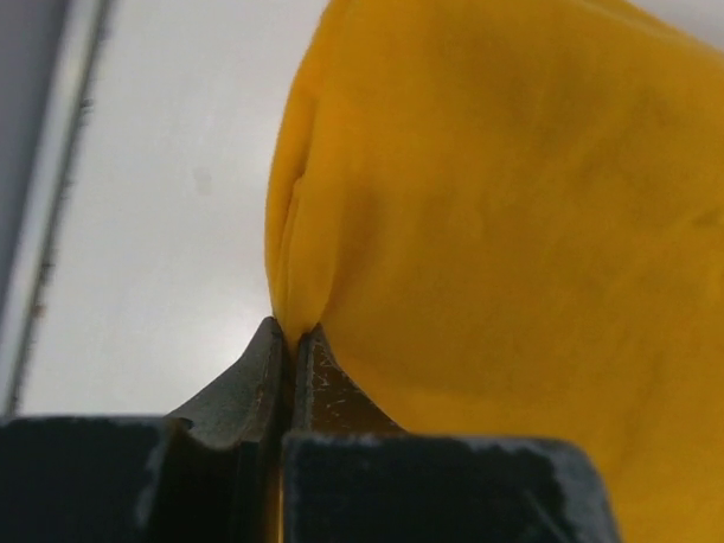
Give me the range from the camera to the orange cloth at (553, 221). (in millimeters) 161mm.
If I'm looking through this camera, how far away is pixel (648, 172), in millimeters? 155mm.
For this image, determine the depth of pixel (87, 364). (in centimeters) 21.0cm.
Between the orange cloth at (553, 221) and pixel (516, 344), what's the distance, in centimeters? 4.1cm.
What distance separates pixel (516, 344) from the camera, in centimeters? 16.9cm.
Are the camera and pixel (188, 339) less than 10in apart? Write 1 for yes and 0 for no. 1
